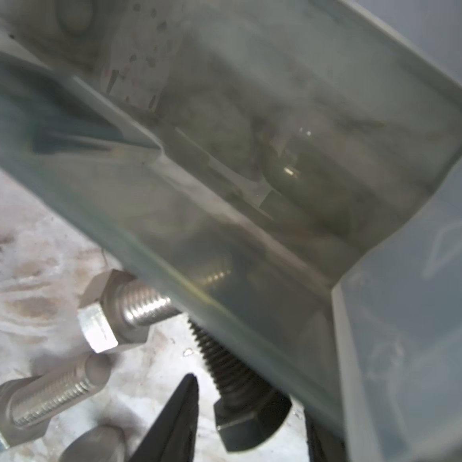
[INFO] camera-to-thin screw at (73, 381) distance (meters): 0.10
